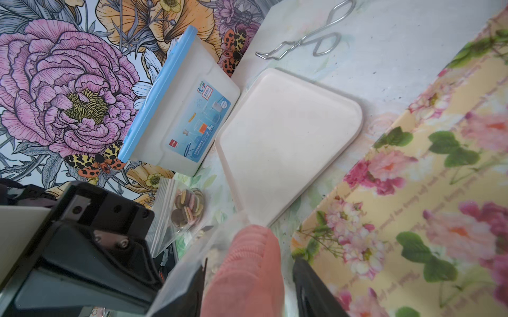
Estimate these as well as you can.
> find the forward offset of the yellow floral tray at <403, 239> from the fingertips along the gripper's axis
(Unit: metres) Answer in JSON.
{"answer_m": 0.045}
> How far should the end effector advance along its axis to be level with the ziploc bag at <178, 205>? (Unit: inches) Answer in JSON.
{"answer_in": 9.2}
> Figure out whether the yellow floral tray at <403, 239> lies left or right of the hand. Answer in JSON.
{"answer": "right"}
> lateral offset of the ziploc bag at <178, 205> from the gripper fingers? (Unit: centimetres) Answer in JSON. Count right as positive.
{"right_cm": -14.9}
